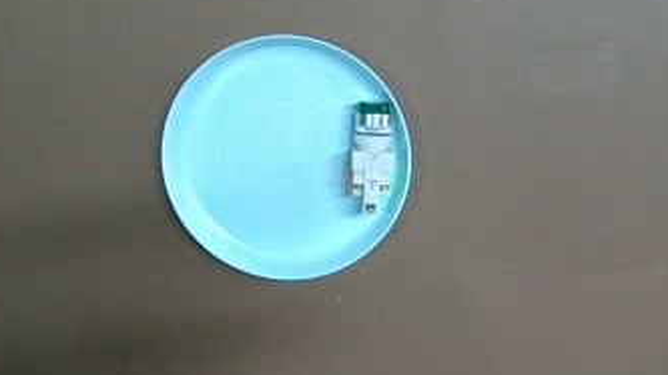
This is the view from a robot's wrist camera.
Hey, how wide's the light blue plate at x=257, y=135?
Approx. 0.185 m
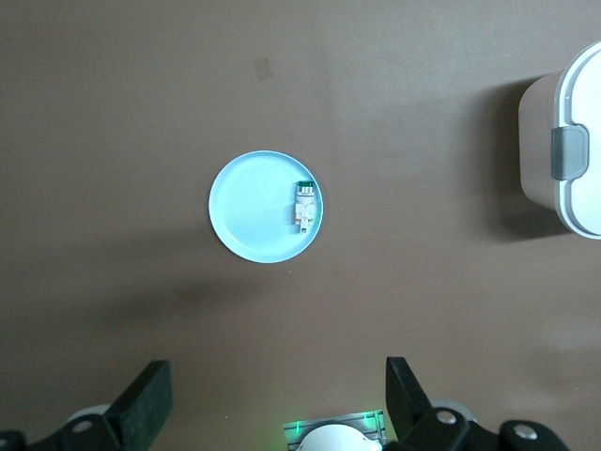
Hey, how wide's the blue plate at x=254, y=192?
Approx. 0.185 m
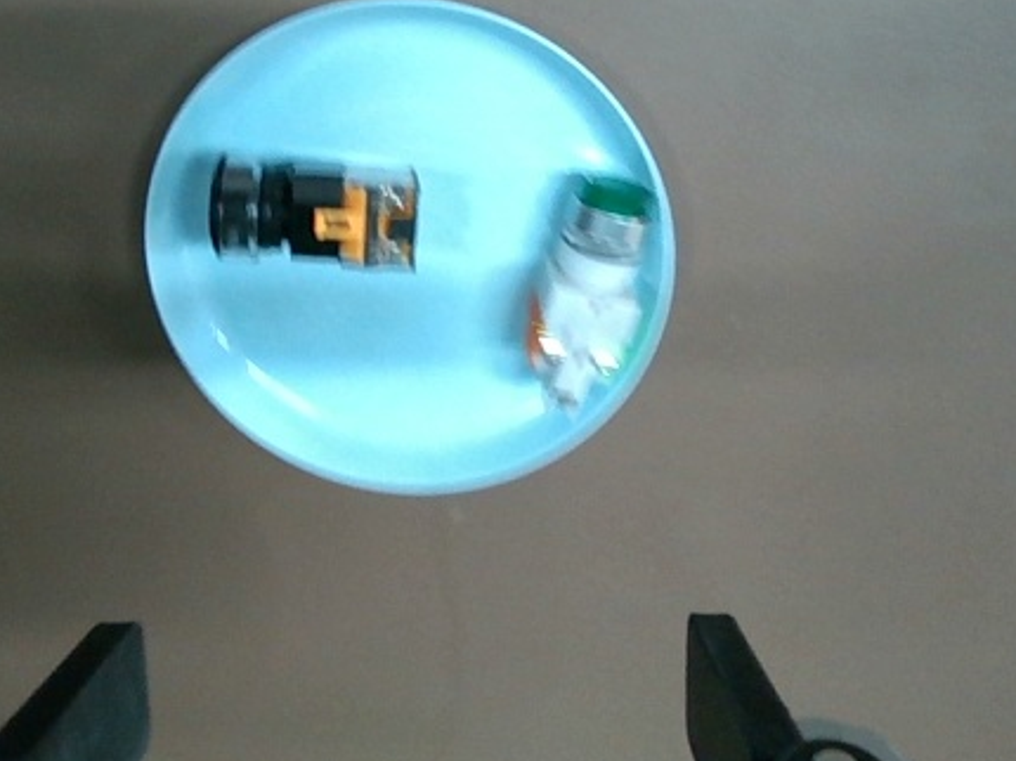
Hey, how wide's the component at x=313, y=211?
Approx. 0.030 m
